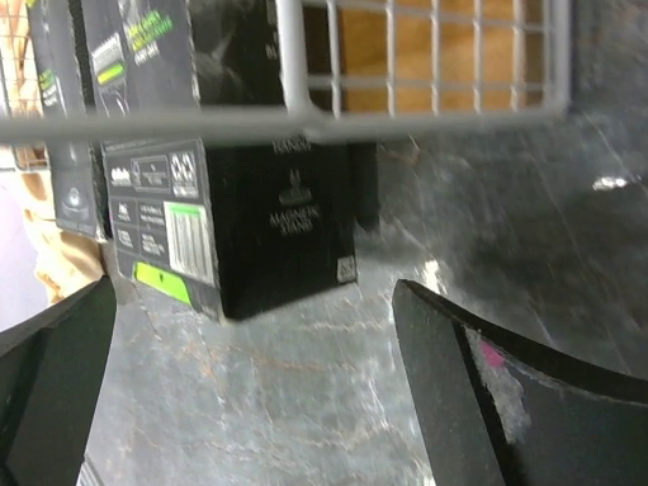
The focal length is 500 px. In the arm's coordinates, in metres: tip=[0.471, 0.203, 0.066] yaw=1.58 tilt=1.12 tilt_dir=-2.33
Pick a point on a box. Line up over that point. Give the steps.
Box: at (239, 231)
Where the gripper would land: (263, 290)
Offset right in the image ~ -0.003 m
Offset up in the image ~ 0.019 m
Image right, in the arm's axes = (cos(yaw), sin(yaw)) = (cos(1.58), sin(1.58)) = (-0.009, 1.000)
Image up, in the arm's axes = (-sin(yaw), cos(yaw)) = (-1.000, -0.009)
Move = offset right * image right + offset up * image up = -0.003 * (-0.009, 1.000) + 0.019 * (-1.000, -0.009) = (-0.019, -0.003) m
Target = tip + move = (0.471, 0.203) + (-0.019, -0.003) = (0.452, 0.200) m
Length of the move = sqrt((-0.019)**2 + (-0.003)**2) = 0.019 m
Lined up to begin with (within 0.02 m)? 0.019 < 0.02, so yes
